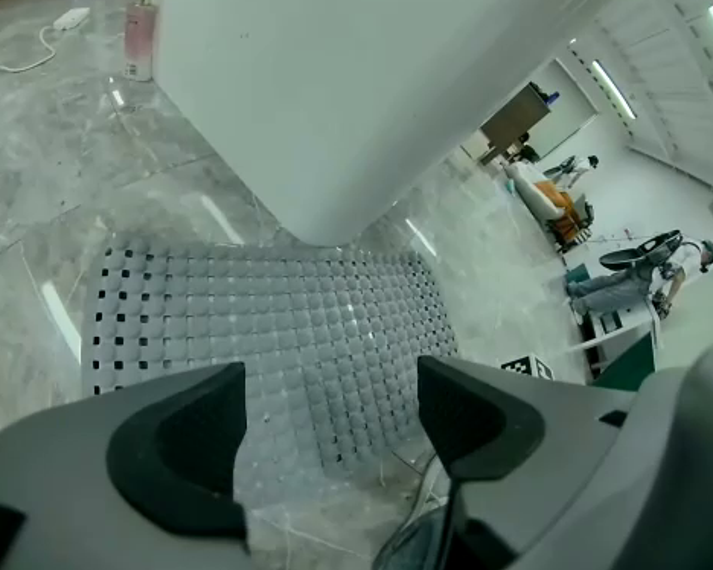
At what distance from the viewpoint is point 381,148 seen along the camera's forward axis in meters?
0.251

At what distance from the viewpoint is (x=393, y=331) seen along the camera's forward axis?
449mm

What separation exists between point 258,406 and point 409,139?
384 millimetres

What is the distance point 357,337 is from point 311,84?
1.261ft

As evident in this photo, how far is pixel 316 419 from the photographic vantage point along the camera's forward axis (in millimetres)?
307

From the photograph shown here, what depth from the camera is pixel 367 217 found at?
1.239 ft

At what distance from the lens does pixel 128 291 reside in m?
0.209

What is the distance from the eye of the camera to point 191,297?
26.1cm

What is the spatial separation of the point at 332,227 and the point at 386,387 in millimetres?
290

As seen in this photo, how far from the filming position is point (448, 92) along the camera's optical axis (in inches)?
7.34

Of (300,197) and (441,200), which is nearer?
(300,197)

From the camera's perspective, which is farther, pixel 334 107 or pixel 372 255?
pixel 372 255

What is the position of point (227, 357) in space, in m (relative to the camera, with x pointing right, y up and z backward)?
(-0.164, -0.098, -0.268)

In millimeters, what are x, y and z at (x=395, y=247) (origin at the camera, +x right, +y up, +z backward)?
(97, 91, -560)

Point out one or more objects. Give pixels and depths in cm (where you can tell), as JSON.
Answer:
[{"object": "white bathtub", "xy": [355, 22]}, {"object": "bottle", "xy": [140, 34]}, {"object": "mat", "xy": [281, 323], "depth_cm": 32.7}]

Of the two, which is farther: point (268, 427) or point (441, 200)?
point (441, 200)

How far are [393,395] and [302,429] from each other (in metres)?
0.172

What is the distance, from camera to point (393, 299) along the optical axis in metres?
0.484
